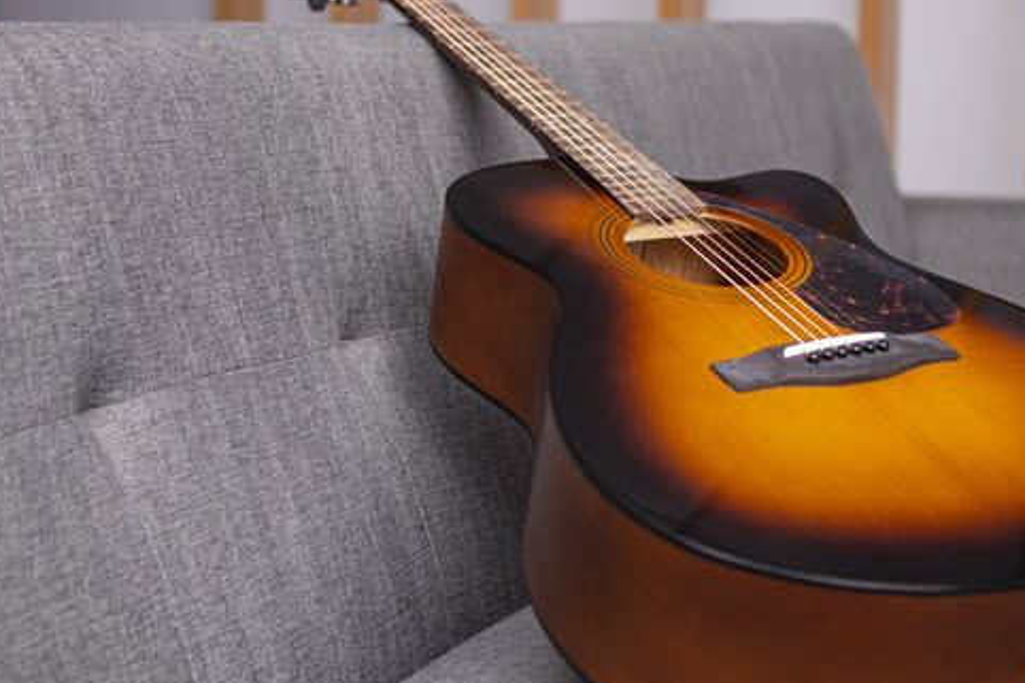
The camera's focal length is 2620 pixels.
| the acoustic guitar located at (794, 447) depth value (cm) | 171 |
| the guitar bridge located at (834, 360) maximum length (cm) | 17 |
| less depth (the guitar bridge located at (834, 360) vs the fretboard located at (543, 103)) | guitar bridge |
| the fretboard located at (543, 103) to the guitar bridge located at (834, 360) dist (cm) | 48 |
